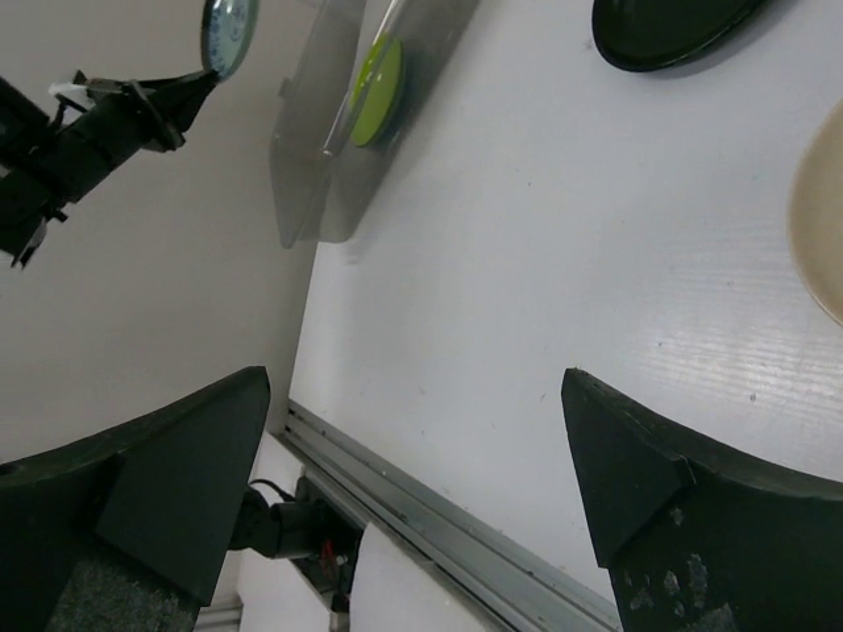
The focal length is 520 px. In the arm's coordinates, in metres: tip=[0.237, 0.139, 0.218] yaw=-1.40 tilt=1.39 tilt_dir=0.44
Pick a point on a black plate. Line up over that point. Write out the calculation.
Black plate: at (665, 26)
Where the gripper would land: (764, 436)
Gap right in the image ≈ 0.004 m
Gap up in the image ≈ 0.265 m
Image right, in the arm's axes = (cos(yaw), sin(yaw)) = (cos(-1.40), sin(-1.40)) = (0.170, -0.985)
Image up, in the arm's axes = (-sin(yaw), cos(yaw)) = (0.985, 0.170)
Move = gap right * image right + gap up * image up = 0.004 * (0.170, -0.985) + 0.265 * (0.985, 0.170) = (0.262, 0.041) m
New position = tip + move = (0.237, 0.139) + (0.262, 0.041) = (0.499, 0.180) m
Distance to move = sqrt(0.262^2 + 0.041^2) = 0.265 m
Lined up before moving (within 0.02 m)? 0.265 >= 0.02, so no
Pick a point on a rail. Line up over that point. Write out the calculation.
Rail: at (435, 515)
Where the gripper would land: (764, 436)
Gap right in the image ≈ -0.293 m
Gap up in the image ≈ -0.036 m
Image right, in the arm's axes = (cos(yaw), sin(yaw)) = (cos(-1.40), sin(-1.40)) = (0.170, -0.985)
Image up, in the arm's axes = (-sin(yaw), cos(yaw)) = (0.985, 0.170)
Move = gap right * image right + gap up * image up = -0.293 * (0.170, -0.985) + (-0.036) * (0.985, 0.170) = (-0.085, 0.282) m
New position = tip + move = (0.237, 0.139) + (-0.085, 0.282) = (0.152, 0.421) m
Distance to move = sqrt((-0.085)^2 + 0.282^2) = 0.295 m
Lined up before moving (within 0.02 m)? 0.295 >= 0.02, so no
